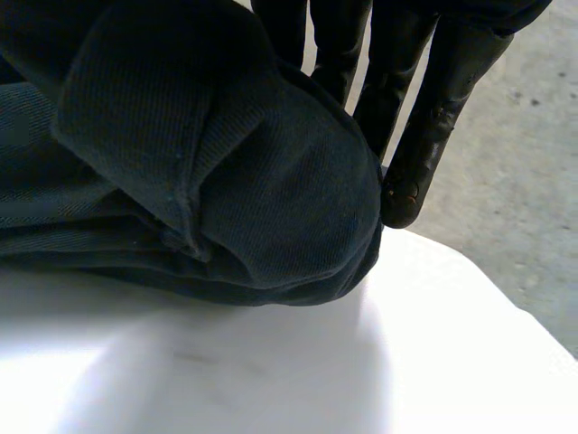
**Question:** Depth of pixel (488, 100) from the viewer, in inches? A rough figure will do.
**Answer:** 17 inches

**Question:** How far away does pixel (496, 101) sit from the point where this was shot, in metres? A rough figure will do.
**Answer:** 0.44 metres

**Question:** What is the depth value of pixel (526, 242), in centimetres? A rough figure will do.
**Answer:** 48 centimetres

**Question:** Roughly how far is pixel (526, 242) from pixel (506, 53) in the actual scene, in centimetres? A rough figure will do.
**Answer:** 25 centimetres

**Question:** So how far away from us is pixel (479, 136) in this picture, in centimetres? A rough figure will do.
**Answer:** 46 centimetres

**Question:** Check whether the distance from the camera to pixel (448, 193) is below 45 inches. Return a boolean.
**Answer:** True

